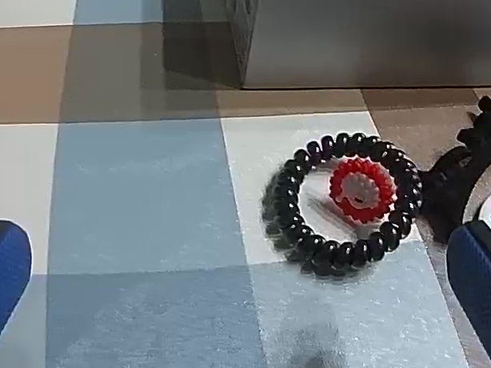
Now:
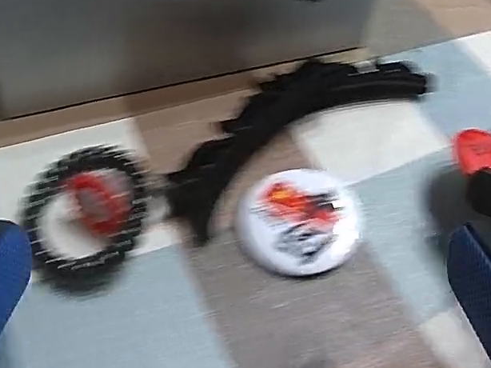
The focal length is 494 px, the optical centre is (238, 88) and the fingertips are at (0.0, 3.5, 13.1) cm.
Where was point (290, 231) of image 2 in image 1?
out of view
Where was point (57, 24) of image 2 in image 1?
[321, 4]
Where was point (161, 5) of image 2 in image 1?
[416, 8]
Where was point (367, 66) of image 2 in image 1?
out of view
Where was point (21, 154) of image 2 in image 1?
[265, 127]
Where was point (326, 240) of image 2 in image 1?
out of view
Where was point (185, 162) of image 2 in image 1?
[432, 163]
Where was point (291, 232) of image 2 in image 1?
out of view
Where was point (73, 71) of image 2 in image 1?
[321, 54]
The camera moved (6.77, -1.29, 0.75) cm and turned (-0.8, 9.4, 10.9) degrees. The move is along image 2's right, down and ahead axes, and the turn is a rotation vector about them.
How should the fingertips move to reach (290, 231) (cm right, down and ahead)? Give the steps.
Same point in image 1: out of view, so can't triangulate
Depth by eye: about 16.4 cm
Right of the camera: about 1.8 cm
Down from the camera: about 4.9 cm
Offset = (right, down, depth) - fingertips = (1.8, 4.9, 16.4) - (0.0, 3.5, 13.1) = (1.8, 1.4, 3.3) cm
Between the fingers? no
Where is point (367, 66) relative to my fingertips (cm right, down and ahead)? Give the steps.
Same point in image 1: out of view, so can't triangulate
Depth by eye: about 22.3 cm
Right of the camera: about 6.0 cm
Down from the camera: about -1.0 cm
Offset = (right, down, depth) - fingertips = (6.0, -1.0, 22.3) - (0.0, 3.5, 13.1) = (6.0, -4.5, 9.2) cm
Between the fingers? no
